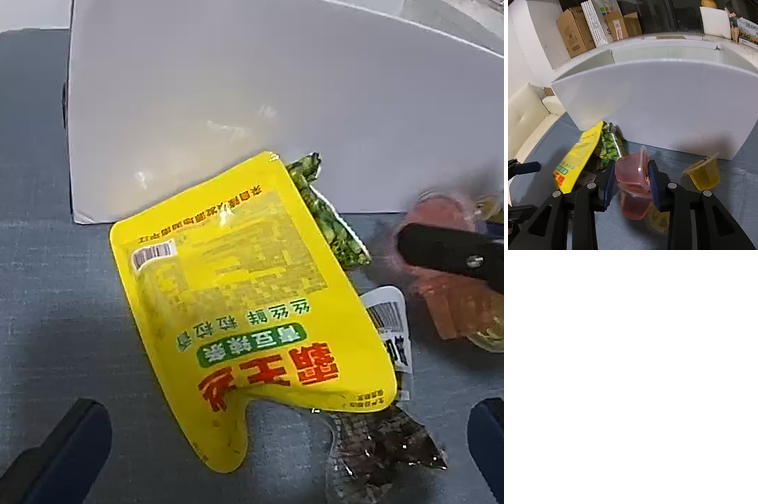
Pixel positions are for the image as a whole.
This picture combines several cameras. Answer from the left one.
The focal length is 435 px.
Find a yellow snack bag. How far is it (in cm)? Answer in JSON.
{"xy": [245, 310], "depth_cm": 15.8}
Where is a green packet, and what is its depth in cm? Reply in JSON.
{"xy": [337, 232], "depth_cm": 20.3}
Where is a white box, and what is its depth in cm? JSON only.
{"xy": [266, 112], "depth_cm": 18.0}
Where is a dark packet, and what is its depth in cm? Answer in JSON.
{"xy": [386, 445], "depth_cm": 15.3}
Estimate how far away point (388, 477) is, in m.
0.152
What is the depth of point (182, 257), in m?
0.179
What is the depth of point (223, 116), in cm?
17.4
